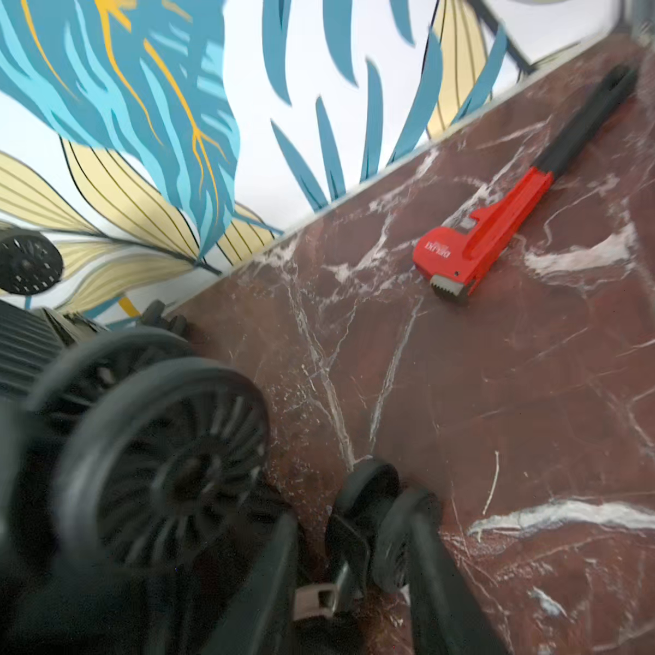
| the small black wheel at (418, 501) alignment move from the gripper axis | 1.5 in to the right, 3.5 in down |
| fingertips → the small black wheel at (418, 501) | 5.0 in |
